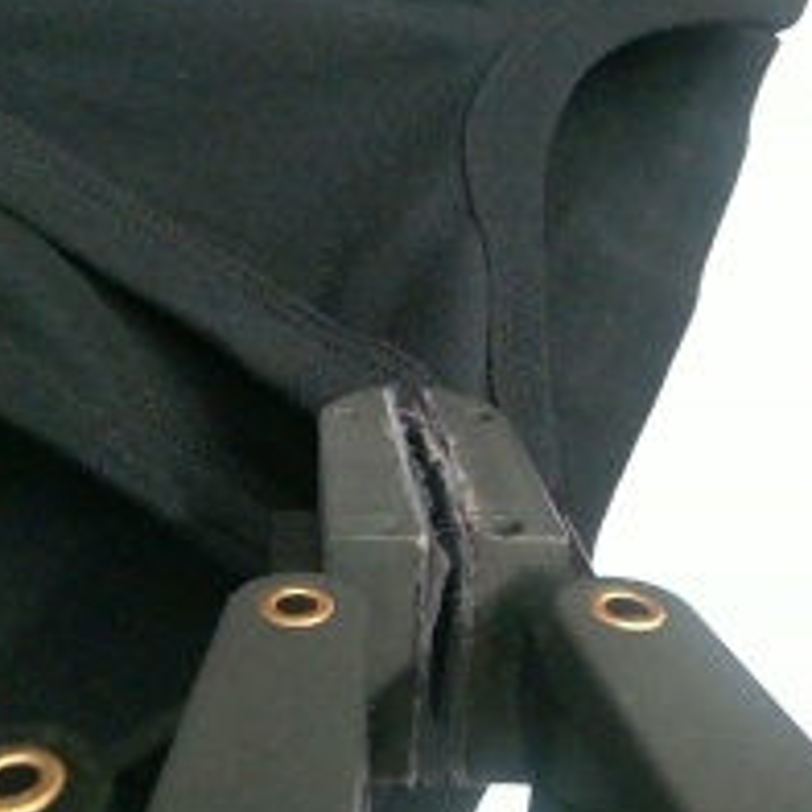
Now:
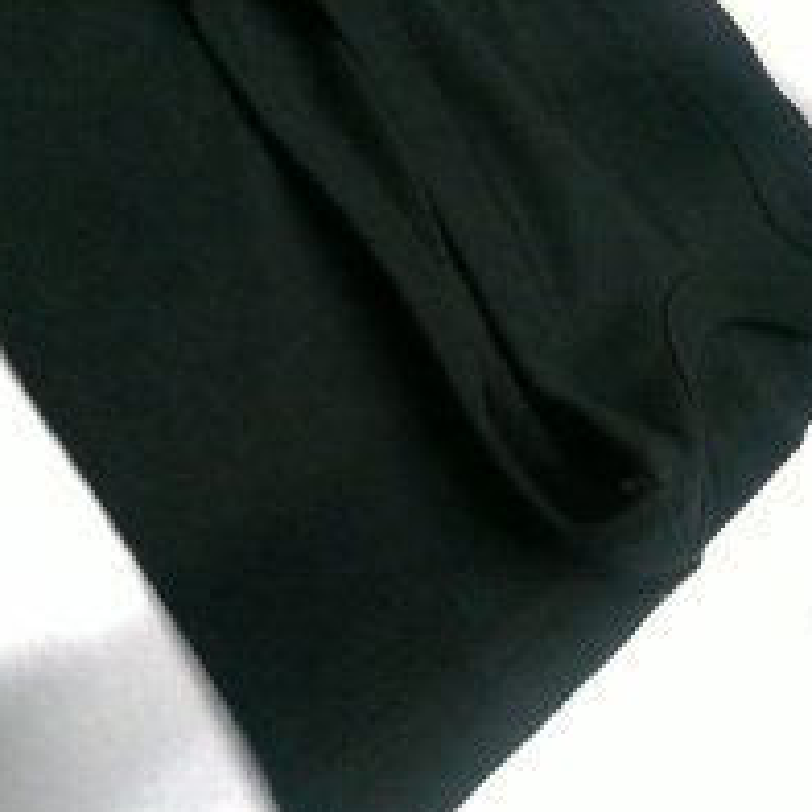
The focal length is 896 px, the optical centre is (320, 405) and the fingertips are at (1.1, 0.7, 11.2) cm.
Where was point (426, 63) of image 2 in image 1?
[1, 91]
